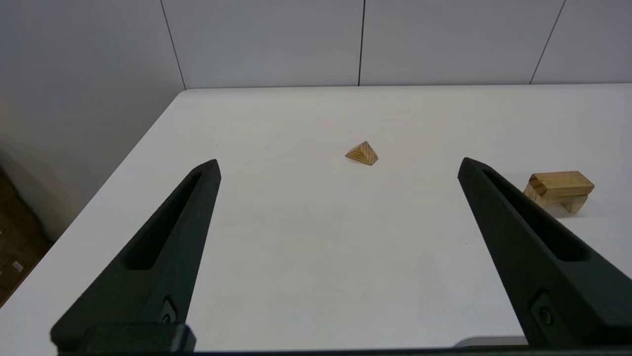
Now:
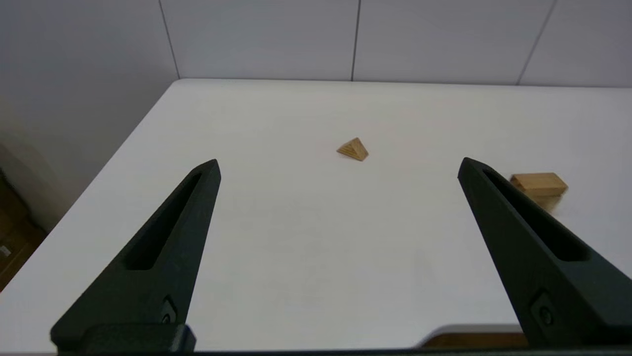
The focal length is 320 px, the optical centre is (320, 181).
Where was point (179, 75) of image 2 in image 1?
[186, 86]
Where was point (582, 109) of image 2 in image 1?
[601, 106]
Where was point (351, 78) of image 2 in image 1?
[358, 83]
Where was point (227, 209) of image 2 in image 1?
[232, 217]
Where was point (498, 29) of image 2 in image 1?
[507, 28]
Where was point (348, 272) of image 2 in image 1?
[359, 281]
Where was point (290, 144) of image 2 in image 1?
[297, 150]
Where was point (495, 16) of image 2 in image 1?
[504, 14]
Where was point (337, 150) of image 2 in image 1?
[346, 155]
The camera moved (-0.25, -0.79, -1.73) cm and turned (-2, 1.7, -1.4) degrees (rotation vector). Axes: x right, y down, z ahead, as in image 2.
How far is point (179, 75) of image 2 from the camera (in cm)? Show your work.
Match in image 1: (186, 86)
Lens distortion: small
Without the rotation = (186, 86) rotated by (2, -1.7, 1.4) degrees = (176, 69)
Shift in y = 69 - 75 = -6 px, too small to triangulate
Depth by eye ~ 72.3 cm
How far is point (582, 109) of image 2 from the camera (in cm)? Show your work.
Match in image 1: (601, 106)
Lens distortion: small
Without the rotation = (601, 106) rotated by (2, -1.7, 1.4) degrees = (589, 103)
Shift in x = 589 - 582 = 7 px, too small to triangulate
Depth by eye ~ 66.4 cm
